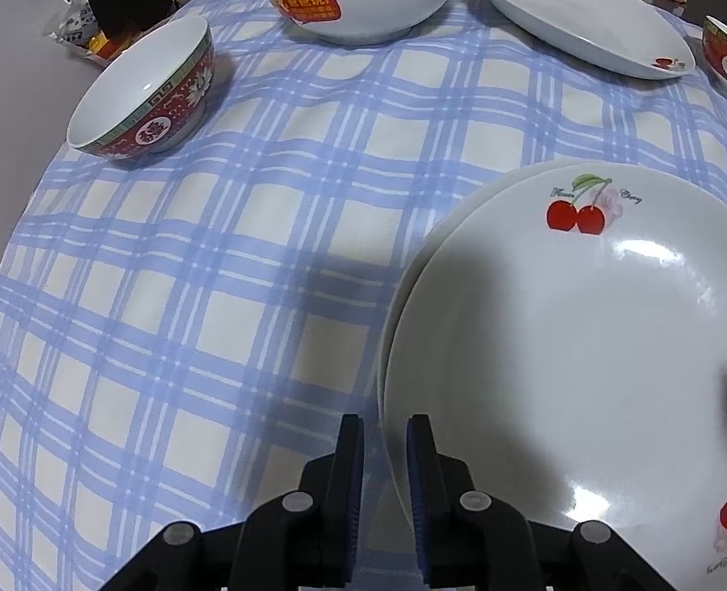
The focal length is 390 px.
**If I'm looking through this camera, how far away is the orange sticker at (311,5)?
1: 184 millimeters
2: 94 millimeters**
1

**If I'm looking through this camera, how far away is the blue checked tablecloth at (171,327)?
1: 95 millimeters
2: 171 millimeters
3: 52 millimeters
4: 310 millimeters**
2

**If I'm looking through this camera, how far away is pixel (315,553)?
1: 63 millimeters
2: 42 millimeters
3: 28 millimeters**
1

